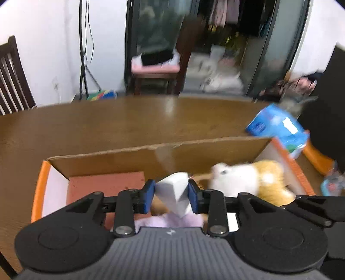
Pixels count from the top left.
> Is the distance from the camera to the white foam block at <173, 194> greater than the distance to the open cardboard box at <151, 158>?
Nope
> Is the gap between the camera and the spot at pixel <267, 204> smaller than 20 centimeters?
Yep
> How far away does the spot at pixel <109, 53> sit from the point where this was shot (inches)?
50.1 inches
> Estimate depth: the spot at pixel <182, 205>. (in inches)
5.5 inches
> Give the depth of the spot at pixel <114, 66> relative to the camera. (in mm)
1392 millimeters
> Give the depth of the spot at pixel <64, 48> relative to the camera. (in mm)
1048 millimeters
